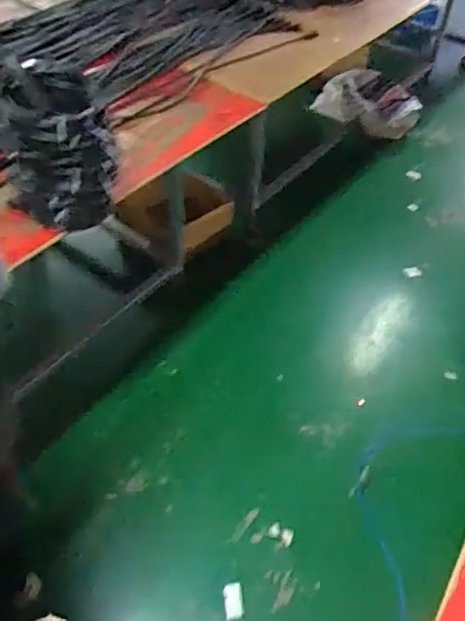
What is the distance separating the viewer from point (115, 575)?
61.24 inches

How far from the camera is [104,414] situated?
1835mm

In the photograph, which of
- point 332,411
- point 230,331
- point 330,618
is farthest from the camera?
point 230,331

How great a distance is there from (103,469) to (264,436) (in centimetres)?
50.8

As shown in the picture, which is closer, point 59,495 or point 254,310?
point 59,495

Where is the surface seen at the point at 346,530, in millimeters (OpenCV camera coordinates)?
(324, 626, 1606)

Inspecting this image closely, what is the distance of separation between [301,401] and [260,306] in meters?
0.410

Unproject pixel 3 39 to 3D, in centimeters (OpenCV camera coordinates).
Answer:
(-84.7, -100.0, 209.2)

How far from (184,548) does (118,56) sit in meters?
1.633

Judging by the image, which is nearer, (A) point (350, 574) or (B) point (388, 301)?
(A) point (350, 574)

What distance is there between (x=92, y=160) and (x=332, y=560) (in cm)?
121.4

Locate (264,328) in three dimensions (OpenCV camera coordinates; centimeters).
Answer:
(11.8, 6.7, 206.6)

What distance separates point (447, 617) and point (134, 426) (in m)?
1.206

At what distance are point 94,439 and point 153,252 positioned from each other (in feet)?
2.808

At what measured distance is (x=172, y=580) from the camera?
155.5 centimetres

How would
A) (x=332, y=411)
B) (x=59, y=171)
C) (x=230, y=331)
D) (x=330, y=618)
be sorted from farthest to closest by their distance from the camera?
(x=230, y=331) → (x=332, y=411) → (x=330, y=618) → (x=59, y=171)

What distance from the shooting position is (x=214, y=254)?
88.19 inches

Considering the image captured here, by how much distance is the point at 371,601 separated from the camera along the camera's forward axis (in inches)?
58.40

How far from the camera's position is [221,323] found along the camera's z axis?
206.8 cm

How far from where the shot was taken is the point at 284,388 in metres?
1.927

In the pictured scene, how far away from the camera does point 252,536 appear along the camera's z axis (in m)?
1.597

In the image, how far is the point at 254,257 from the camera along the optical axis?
7.361ft

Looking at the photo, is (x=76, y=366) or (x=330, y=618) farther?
(x=76, y=366)
